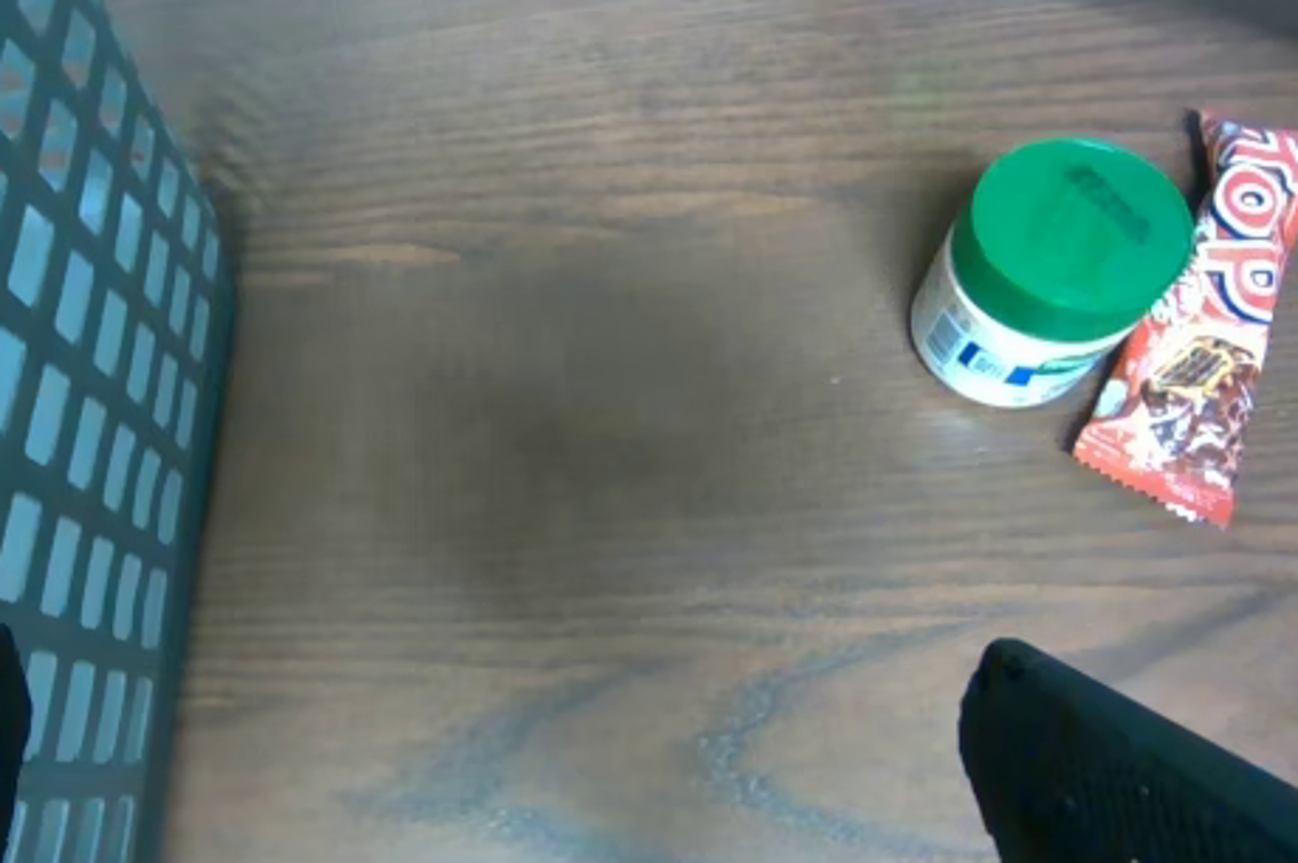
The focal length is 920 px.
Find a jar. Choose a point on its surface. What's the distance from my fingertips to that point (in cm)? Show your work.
Where the fingertips would meet: at (504, 689), depth ≈ 9.5 cm
Jar: at (1059, 263), depth ≈ 28.6 cm
Ahead = object depth - fingertip depth = 28.6 - 9.5 = 19.1 cm
Right of the fingertips ≈ 17.3 cm
Down from the fingertips ≈ -6.6 cm
Straight-line distance = sqrt(ahead^2 + right^2 + down^2) = sqrt(19.1^2 + 17.3^2 + (-6.6)^2) = 26.6 cm
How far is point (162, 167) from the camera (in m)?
0.331
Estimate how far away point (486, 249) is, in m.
0.415
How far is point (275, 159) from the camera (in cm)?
45.3
